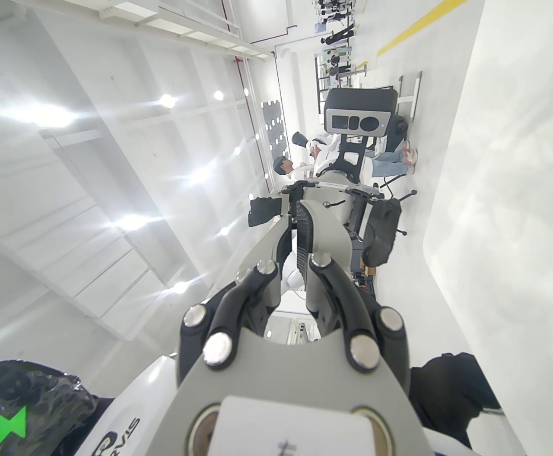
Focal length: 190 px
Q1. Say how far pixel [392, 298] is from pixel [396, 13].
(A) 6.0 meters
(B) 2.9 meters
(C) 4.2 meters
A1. (C)

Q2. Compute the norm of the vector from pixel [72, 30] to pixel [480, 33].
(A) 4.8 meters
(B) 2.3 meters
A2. (A)

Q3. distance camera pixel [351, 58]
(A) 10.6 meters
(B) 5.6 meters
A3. (B)

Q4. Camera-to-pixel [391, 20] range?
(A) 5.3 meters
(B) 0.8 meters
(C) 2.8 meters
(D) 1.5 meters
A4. (C)

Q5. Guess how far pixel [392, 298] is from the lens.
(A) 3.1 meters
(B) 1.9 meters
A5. (A)

